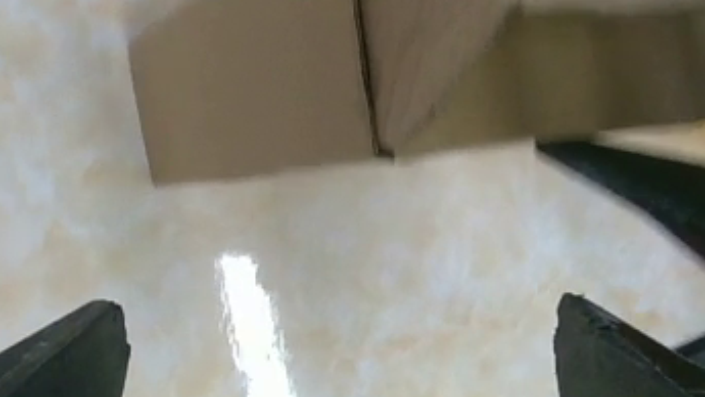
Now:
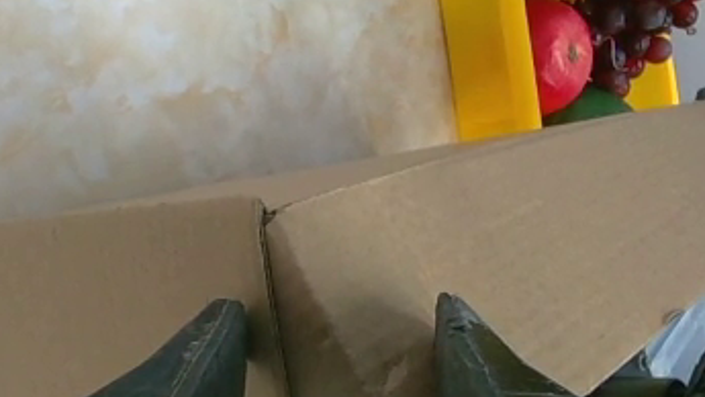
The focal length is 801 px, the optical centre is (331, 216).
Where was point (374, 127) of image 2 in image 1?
hidden
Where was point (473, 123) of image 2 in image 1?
hidden
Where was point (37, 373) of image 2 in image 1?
[207, 78]
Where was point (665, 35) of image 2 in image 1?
out of view
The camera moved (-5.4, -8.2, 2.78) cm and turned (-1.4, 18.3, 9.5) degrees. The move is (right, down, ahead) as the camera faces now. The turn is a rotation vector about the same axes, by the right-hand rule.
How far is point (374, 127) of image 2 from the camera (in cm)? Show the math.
In image 1: hidden, so can't triangulate
Depth by eye ≈ 46.0 cm
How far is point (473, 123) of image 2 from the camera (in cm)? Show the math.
In image 1: hidden, so can't triangulate
Depth by eye ≈ 50.6 cm
